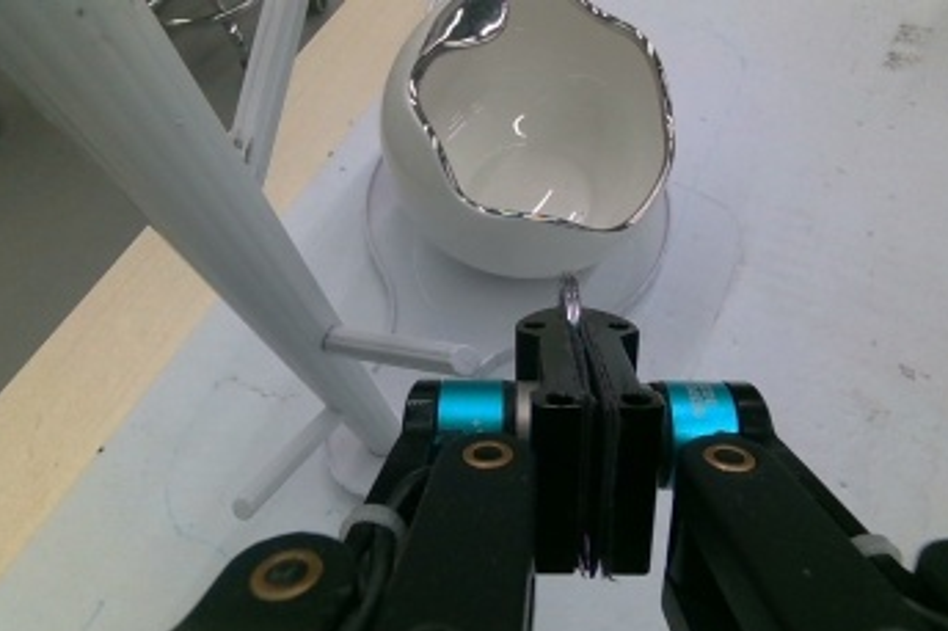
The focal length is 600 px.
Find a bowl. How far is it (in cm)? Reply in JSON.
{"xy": [530, 125], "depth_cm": 31.8}
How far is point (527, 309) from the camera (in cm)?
30.5
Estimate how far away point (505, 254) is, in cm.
25.4
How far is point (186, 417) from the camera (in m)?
0.292
